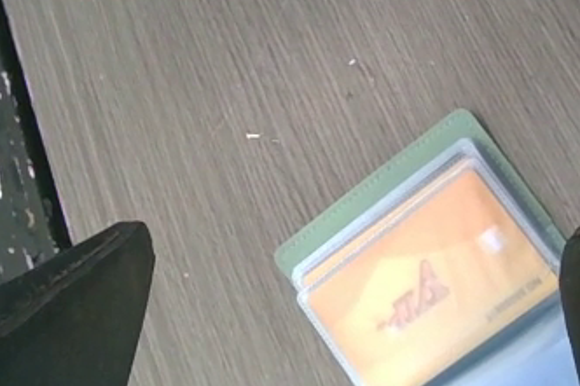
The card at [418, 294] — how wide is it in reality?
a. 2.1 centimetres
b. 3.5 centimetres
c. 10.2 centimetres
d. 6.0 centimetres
d.
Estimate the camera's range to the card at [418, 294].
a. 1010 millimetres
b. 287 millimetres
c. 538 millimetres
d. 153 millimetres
b.
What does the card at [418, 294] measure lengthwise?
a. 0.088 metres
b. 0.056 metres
a.
